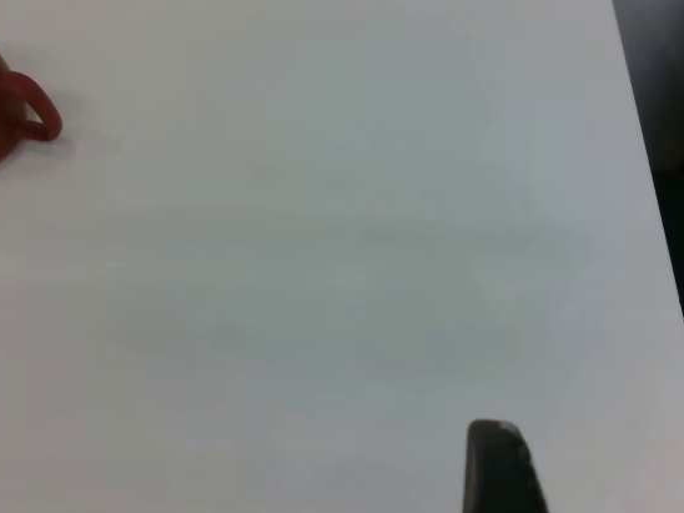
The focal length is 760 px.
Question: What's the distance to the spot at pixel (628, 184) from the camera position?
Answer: approx. 569 millimetres

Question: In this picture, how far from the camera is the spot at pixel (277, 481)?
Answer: approx. 461 millimetres

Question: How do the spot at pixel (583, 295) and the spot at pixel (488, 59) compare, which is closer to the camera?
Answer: the spot at pixel (583, 295)

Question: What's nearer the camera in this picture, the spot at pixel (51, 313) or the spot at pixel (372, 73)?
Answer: the spot at pixel (51, 313)

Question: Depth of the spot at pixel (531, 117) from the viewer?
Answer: approx. 600 millimetres

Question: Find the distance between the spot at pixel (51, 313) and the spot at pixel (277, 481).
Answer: approx. 193 millimetres

